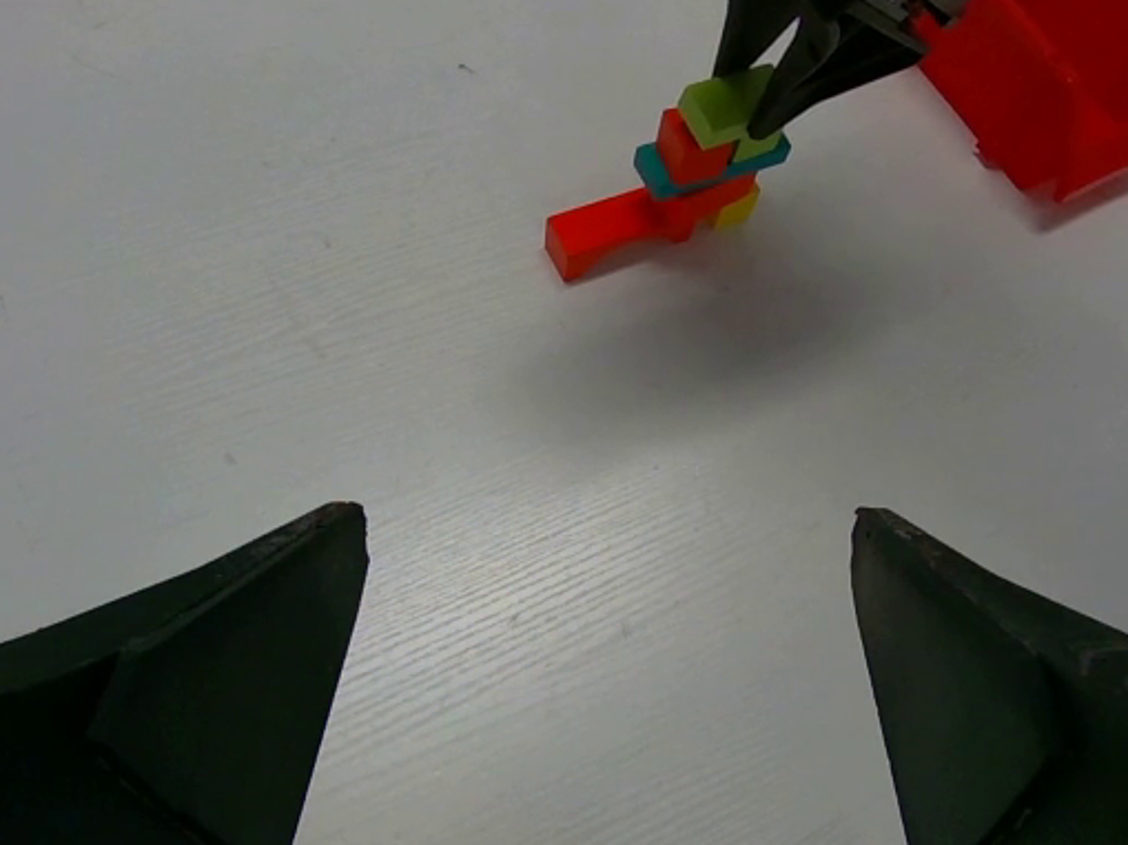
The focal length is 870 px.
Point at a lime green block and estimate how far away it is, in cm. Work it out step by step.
Position in the image: (719, 107)
Opposite edges: (723, 78), (738, 138)
Size in the image = sqrt((738 - 723)^2 + (138 - 78)^2) = 62 px
Actual size: about 2.7 cm
Depth = focal length * actual size / size in the image = 870 * 2.7 / 62 = 37.9 cm
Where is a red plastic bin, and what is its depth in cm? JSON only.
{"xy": [1058, 9], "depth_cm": 56.1}
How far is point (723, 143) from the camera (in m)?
0.384
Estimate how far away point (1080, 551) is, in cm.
43.4
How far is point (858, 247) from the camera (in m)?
0.489
